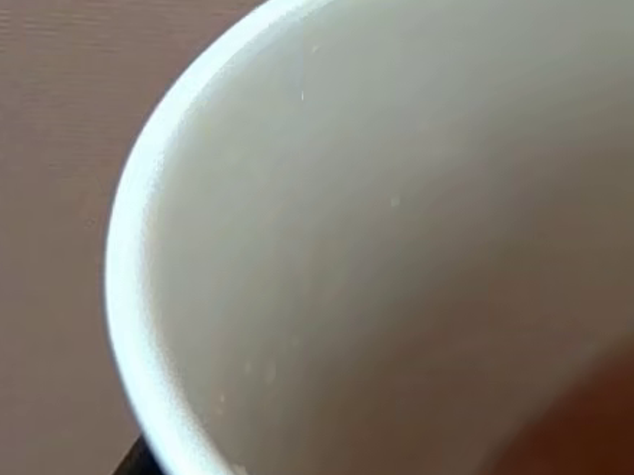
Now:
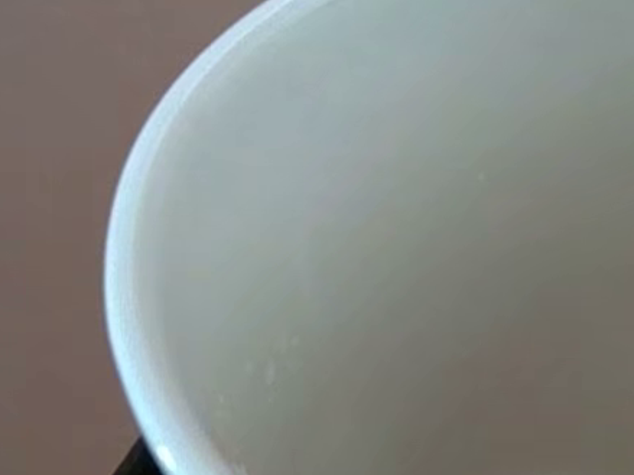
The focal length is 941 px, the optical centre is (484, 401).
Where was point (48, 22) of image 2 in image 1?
out of view
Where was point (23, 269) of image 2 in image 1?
out of view
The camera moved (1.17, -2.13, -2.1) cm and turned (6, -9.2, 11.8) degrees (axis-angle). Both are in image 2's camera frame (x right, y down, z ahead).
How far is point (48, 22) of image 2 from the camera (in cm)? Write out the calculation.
In image 1: out of view, so can't triangulate
Estimated depth: about 28.1 cm
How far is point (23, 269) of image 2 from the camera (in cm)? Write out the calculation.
In image 1: out of view, so can't triangulate
Estimated depth: about 30.8 cm
